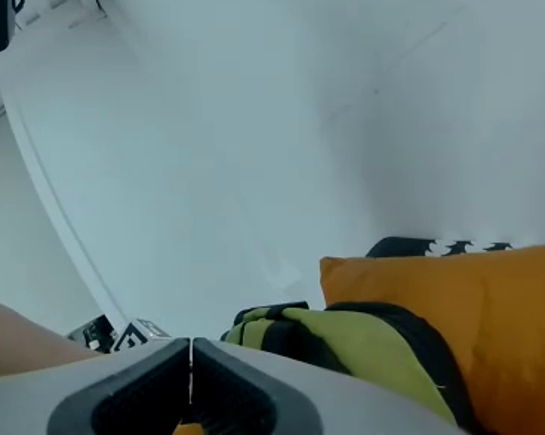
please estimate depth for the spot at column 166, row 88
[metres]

Approximately 1.036 m

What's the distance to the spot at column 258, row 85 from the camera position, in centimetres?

Approximately 57.0 cm

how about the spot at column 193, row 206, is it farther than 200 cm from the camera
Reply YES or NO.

NO

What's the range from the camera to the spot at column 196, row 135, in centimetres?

Approximately 106.9 cm

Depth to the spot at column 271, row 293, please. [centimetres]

Approximately 125.9 cm

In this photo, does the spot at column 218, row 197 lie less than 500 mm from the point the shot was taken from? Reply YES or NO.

NO

